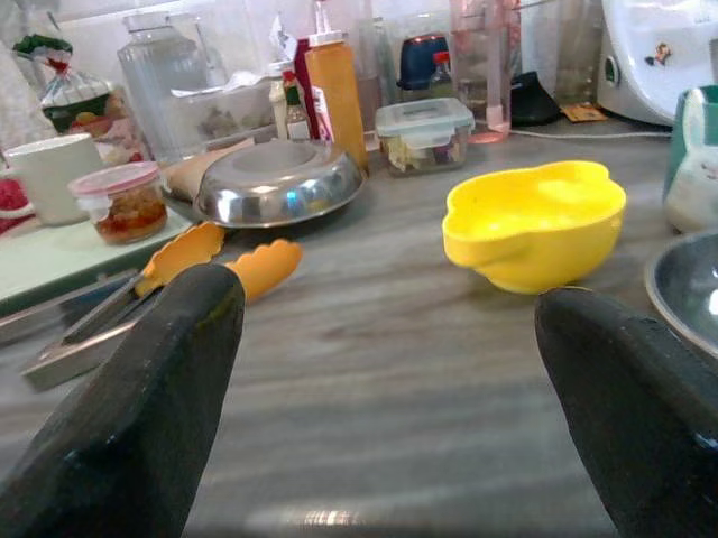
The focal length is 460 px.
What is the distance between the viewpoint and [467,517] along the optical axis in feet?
0.564

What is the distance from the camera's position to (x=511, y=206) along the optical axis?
0.336 m

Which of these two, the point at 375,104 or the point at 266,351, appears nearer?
the point at 266,351

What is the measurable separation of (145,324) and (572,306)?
0.253 feet

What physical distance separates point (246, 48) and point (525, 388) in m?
0.758

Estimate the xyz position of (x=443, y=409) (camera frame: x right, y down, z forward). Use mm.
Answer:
(39, 68, 219)

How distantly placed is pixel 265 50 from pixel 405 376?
70.9 centimetres

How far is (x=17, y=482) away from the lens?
51 mm

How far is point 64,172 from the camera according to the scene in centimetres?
48.9

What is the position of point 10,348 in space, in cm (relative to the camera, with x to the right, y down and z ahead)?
(-25.5, 5.7, 32.7)

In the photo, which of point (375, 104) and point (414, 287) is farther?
point (375, 104)

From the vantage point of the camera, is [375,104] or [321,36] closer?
[321,36]

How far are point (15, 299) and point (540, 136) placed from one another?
0.598 m

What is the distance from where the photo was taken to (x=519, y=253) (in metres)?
0.254

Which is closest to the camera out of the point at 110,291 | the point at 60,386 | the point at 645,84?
the point at 60,386

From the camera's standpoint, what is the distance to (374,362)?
0.841 ft

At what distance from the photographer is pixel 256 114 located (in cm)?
73.0

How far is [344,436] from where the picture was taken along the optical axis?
0.701 ft

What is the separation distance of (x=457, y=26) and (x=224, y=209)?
0.379 metres

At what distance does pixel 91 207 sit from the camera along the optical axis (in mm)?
400

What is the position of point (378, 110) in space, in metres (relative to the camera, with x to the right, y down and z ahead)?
(0.021, -0.214, 0.611)

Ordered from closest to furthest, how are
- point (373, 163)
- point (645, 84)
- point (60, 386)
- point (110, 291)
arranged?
point (60, 386)
point (110, 291)
point (645, 84)
point (373, 163)

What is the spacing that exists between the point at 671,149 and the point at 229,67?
707 mm
